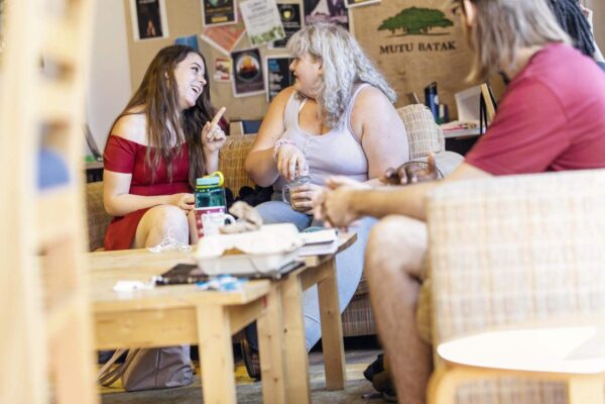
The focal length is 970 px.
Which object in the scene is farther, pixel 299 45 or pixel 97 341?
pixel 299 45

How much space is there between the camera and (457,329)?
1.68m

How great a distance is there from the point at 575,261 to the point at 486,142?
1.06ft

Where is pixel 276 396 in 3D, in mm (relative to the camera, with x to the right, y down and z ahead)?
(-63, 479, 2389)

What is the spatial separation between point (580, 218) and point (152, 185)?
85.2 inches

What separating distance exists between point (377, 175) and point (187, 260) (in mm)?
966

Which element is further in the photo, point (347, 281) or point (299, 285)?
point (347, 281)

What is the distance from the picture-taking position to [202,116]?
3.69m

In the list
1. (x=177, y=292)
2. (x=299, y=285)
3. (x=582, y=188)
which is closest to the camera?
(x=582, y=188)

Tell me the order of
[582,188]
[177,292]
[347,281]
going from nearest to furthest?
[582,188]
[177,292]
[347,281]

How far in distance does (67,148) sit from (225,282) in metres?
0.66

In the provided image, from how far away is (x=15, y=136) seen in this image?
1.12m

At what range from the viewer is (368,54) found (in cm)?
472

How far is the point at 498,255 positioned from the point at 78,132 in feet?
2.44

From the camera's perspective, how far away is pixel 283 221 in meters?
3.31

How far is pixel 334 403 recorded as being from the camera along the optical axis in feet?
9.34

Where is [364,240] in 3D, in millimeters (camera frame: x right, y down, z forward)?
(199, 125, 3107)

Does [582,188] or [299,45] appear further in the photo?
[299,45]

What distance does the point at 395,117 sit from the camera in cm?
335

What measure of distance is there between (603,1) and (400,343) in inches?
109

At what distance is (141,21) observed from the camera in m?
4.90

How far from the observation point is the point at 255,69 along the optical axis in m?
4.85

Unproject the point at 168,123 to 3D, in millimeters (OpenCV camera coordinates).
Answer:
(-490, -287, 3555)
